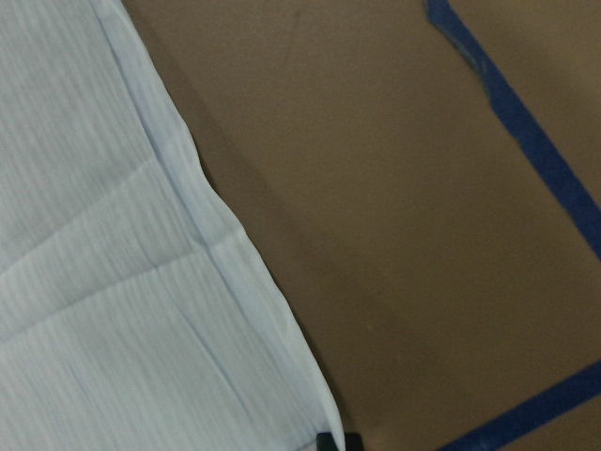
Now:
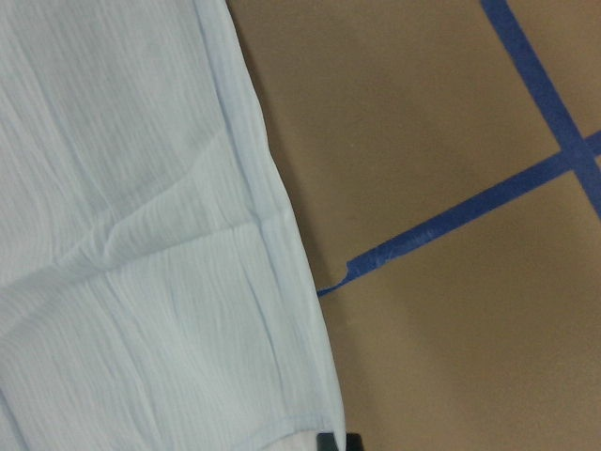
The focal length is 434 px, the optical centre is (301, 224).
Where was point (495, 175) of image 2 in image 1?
[563, 361]
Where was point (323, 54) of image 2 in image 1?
[323, 210]
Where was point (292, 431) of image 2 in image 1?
out of view
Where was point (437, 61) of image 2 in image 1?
[469, 216]
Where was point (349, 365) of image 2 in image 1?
out of view
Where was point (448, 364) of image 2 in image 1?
out of view
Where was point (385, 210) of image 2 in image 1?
[420, 410]
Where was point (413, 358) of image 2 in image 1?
out of view
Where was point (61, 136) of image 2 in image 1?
out of view
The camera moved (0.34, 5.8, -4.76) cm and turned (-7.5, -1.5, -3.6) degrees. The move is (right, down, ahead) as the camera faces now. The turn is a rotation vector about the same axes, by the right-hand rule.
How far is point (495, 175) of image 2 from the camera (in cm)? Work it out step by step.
Same point in image 1: (563, 361)
Lens distortion: small
Corrected for the turn = (563, 361) rotated by (7.5, 1.5, 3.6) degrees = (562, 318)
Disparity in y = 318 - 175 = 143 px
Pixels from centre = 318 - 224 = 94 px
Depth = (focal length * move down - pixels from centre * move ahead) / disparity = (434 * 5.8 - 94 * (-4.76)) / 143 = (2517.2 - (-447.44)) / 143 = 2964.64 / 143 = 20.7 cm
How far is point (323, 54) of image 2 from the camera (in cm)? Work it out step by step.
Same point in image 1: (323, 210)
Lens distortion: small
Corrected for the turn = (323, 210) rotated by (7.5, 1.5, 3.6) degrees = (337, 154)
Disparity in y = 154 - 54 = 100 px
Pixels from centre = 154 - 224 = -70 px
Depth = (focal length * move down - pixels from centre * move ahead) / disparity = (434 * 5.8 - (-70) * (-4.76)) / 100 = (2517.2 - 333.2) / 100 = 2184 / 100 = 21.8 cm
